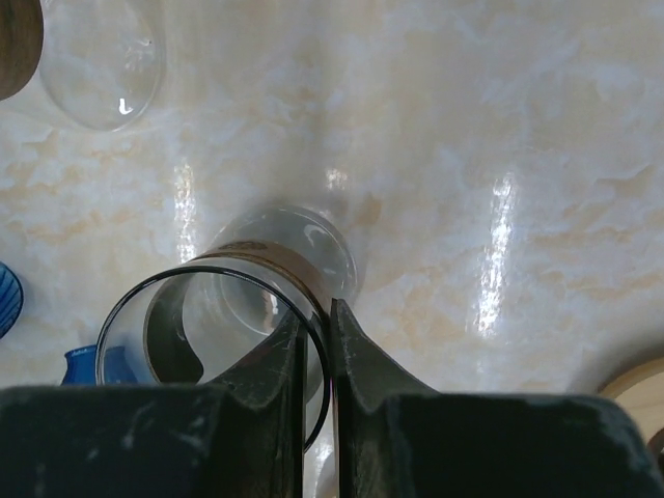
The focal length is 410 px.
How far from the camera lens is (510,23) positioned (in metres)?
0.207

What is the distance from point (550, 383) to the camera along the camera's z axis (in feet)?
0.813

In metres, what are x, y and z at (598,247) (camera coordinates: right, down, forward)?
(0.149, -0.003, 0.225)

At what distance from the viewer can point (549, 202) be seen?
0.224m

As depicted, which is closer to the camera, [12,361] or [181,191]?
[181,191]

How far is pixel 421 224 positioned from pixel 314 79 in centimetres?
10.2

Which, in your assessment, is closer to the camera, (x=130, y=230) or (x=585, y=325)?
(x=585, y=325)

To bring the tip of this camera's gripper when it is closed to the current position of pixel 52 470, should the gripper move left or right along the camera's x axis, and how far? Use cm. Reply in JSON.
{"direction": "left", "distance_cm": 1.7}

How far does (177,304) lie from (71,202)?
17.1 centimetres

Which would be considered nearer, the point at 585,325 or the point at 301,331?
the point at 301,331

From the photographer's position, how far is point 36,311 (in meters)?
0.293

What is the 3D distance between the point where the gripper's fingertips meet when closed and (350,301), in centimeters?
10.7

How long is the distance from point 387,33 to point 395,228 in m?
0.106

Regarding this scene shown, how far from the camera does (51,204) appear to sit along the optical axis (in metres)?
0.270

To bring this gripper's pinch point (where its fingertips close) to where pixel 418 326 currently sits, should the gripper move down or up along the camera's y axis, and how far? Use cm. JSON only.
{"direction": "down", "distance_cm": 2.6}

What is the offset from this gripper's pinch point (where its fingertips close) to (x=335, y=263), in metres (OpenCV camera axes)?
(0.006, -0.014, 0.101)

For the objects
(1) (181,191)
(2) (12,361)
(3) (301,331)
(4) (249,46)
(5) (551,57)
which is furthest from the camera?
(2) (12,361)

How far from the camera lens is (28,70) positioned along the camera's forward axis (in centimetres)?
16.9

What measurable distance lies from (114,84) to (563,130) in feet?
0.854

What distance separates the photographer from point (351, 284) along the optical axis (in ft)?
0.827

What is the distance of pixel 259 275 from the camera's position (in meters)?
0.129

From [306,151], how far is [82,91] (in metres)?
0.146

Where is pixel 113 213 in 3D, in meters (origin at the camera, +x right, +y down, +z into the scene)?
(-0.143, -0.026, 0.265)

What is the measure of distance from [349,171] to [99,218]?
0.169 m

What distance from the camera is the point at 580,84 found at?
20.9 cm

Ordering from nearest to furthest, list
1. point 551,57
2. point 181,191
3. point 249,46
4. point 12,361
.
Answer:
1. point 551,57
2. point 249,46
3. point 181,191
4. point 12,361

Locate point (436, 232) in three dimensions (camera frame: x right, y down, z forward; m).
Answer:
(0.061, -0.011, 0.237)
